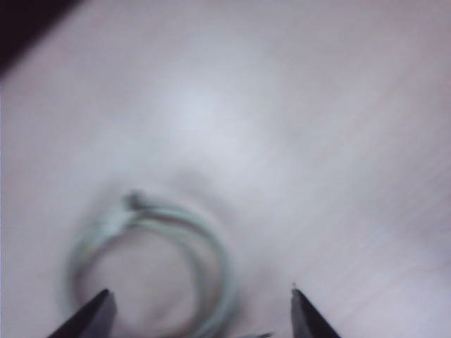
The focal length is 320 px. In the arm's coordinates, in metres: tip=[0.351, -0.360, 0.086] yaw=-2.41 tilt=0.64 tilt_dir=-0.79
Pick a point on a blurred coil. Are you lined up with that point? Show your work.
Blurred coil: pixel (152, 267)
Spot straight below the gripper: (213, 268)
Error right in the image ≈ -0.028 m
Error up in the image ≈ -0.001 m
Image right, in the arm's axes = (cos(yaw), sin(yaw)) = (cos(-2.41), sin(-2.41)) = (-0.744, -0.668)
Image up, in the arm's axes = (-sin(yaw), cos(yaw)) = (0.668, -0.744)
Move = error right × image right + error up × image up = -0.028 × (-0.744, -0.668) + (-0.001) × (0.668, -0.744) = (0.020, 0.019) m
Goal = tip + move = (0.351, -0.360) + (0.020, 0.019) = (0.371, -0.341) m
Length of the move = √(0.020² + 0.019²) = 0.028 m
Lined up (within 0.02 m)? 0.028 ≥ 0.02, so no
